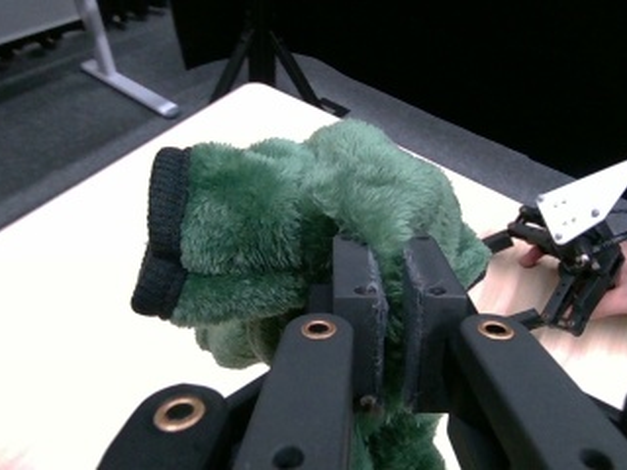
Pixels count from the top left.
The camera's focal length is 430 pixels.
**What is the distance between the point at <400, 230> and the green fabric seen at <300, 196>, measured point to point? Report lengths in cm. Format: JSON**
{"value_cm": 2.9}

